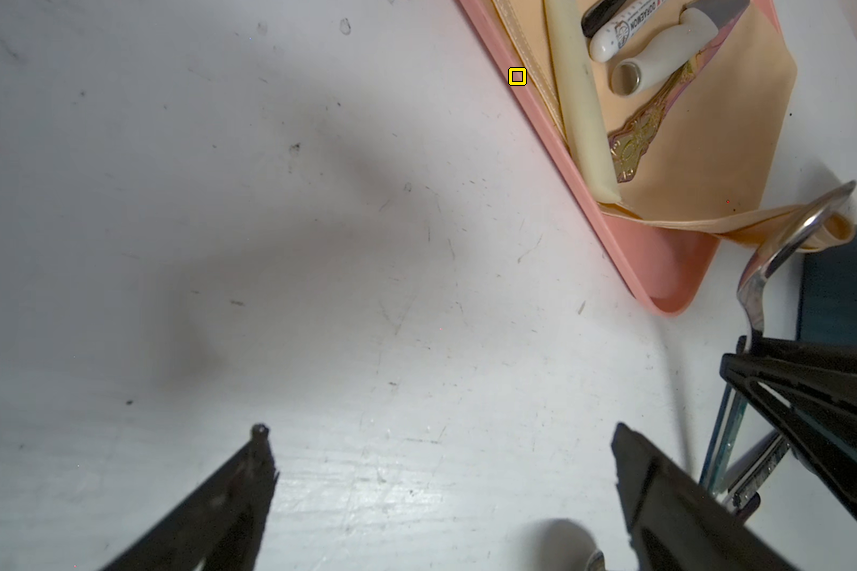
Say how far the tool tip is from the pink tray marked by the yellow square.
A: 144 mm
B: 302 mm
A: 144 mm

